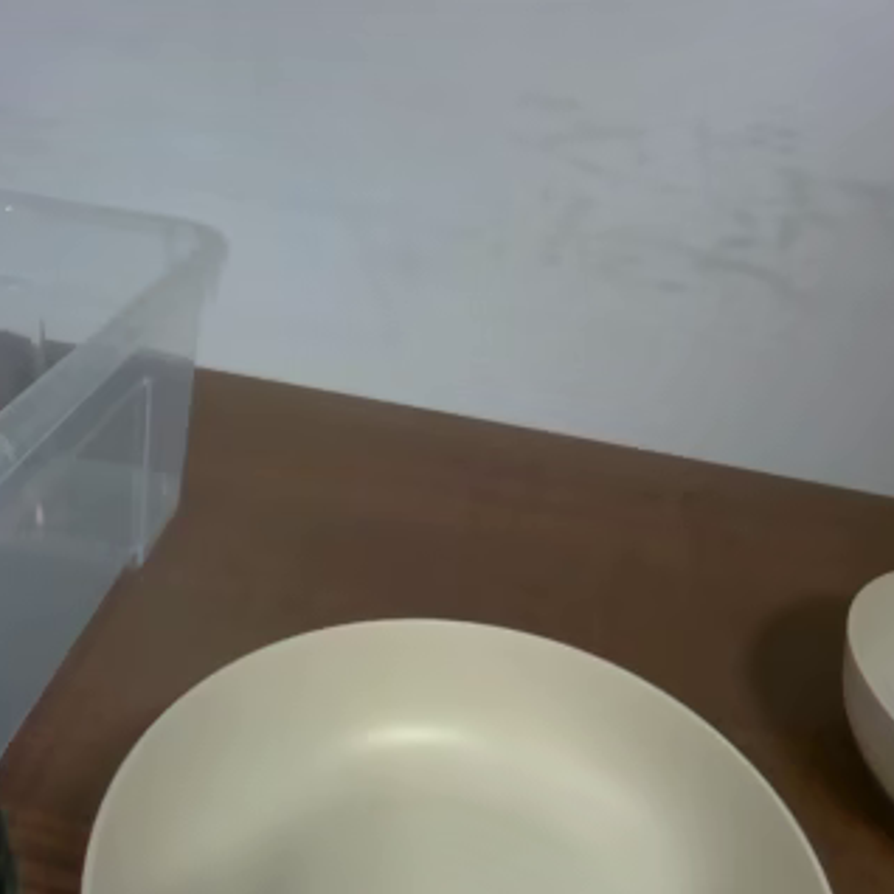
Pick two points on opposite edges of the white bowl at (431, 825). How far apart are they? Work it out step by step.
Physical size ≈ 19.8 cm
Opposite edges: (99, 816), (788, 816)
Apparent size = 788 − 99 = 689 px
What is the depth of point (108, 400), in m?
0.315
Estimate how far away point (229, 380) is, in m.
0.619
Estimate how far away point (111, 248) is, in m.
0.426
